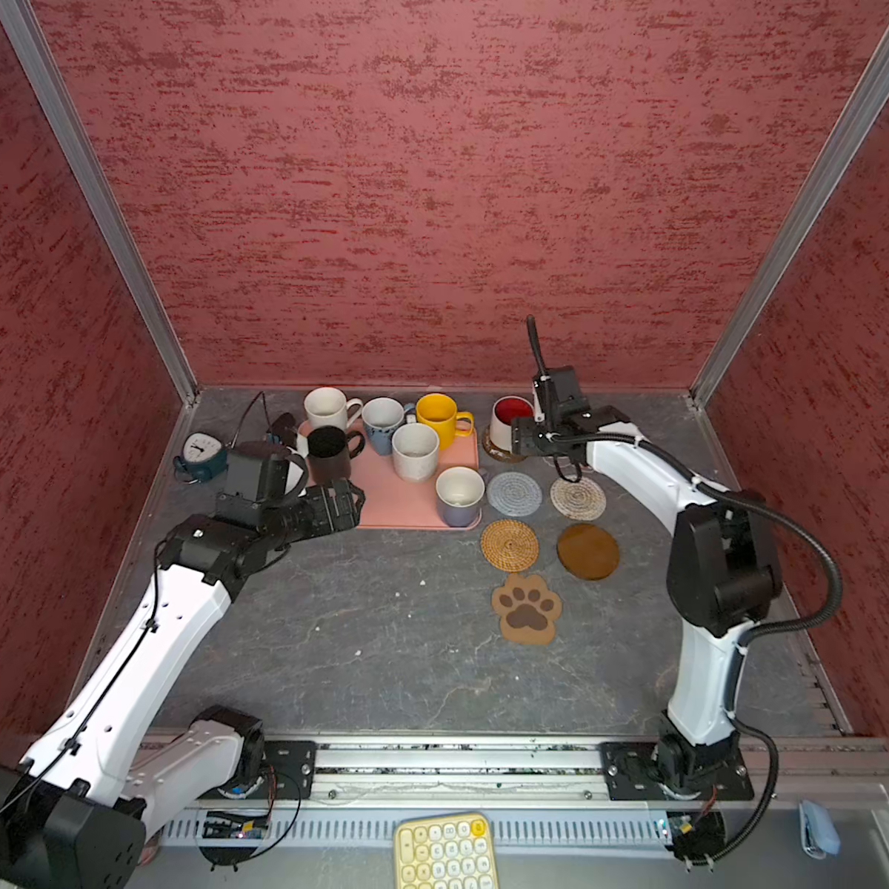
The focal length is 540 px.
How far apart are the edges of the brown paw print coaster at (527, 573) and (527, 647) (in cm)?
12.2
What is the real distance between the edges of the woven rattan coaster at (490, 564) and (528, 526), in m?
0.10
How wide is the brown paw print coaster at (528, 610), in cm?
12.1
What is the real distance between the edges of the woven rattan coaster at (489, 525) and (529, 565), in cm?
10.0
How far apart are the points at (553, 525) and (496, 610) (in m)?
0.21
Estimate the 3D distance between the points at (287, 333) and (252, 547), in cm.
71.1
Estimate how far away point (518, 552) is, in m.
0.98
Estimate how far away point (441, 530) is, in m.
1.02
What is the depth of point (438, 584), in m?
0.94
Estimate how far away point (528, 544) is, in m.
0.99
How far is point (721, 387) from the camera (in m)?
1.21
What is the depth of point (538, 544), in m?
0.99
